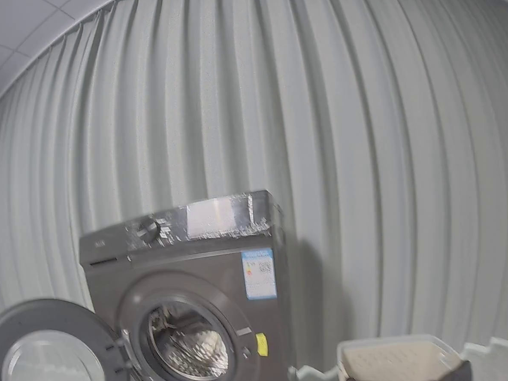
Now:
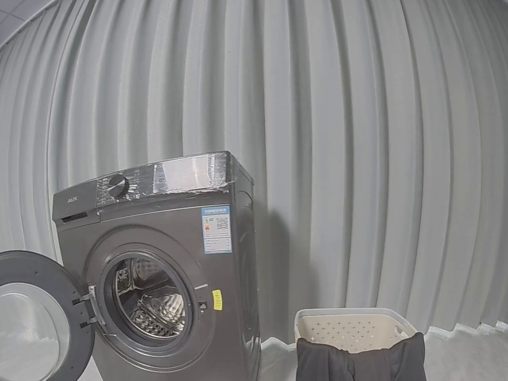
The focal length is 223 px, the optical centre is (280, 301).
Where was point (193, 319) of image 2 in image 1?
[236, 364]
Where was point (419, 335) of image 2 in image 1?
[466, 363]
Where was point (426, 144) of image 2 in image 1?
[448, 158]
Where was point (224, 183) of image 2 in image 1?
[265, 226]
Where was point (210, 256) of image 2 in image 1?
[254, 301]
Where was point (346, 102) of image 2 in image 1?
[366, 123]
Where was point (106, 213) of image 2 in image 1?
[137, 258]
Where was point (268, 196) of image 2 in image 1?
[297, 225]
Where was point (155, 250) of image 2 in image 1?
[191, 295]
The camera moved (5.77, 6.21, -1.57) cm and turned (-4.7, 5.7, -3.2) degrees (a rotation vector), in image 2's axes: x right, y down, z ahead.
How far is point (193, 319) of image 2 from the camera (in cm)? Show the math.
Match in image 1: (236, 364)
Lens distortion: small
Corrected for the turn = (236, 364) rotated by (4.7, -5.7, 3.2) degrees = (211, 343)
Parallax in y = 343 - 319 = 24 px
Pixels from centre = 343 - 301 = 42 px
Depth = (focal length * move down - pixels from centre * move ahead) / parallax = (223 * 6.21 - 42 * (-1.57)) / 24 = (1384.83 - (-65.94)) / 24 = 1450.77 / 24 = 60.4 cm
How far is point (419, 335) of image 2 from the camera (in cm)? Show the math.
Match in image 1: (466, 363)
Lens distortion: too large to triangulate
Depth by eye ~ 60.6 cm
